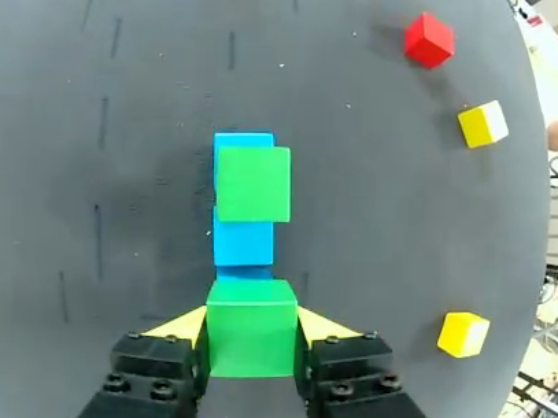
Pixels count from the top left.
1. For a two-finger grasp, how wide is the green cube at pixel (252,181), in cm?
3.0 centimeters
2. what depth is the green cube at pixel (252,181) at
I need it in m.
0.114 meters
